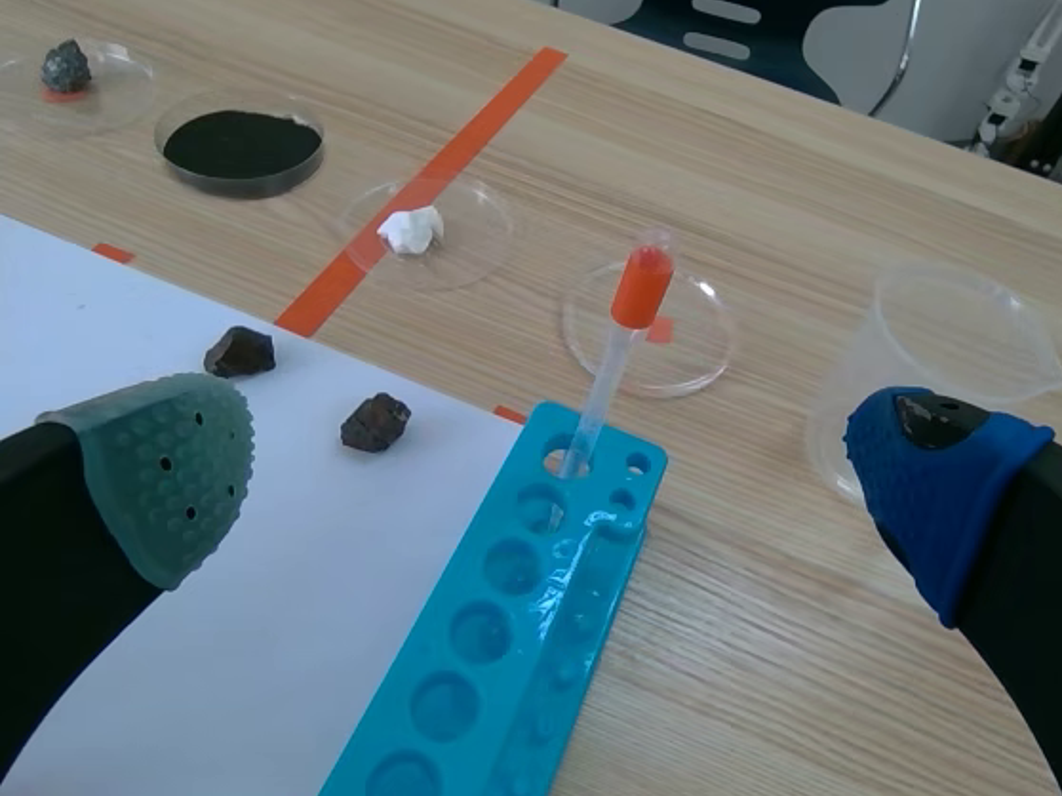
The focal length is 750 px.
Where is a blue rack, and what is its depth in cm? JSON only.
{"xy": [446, 768], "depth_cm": 19.1}
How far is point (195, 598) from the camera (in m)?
0.274
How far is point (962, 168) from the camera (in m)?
0.557
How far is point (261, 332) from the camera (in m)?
0.352
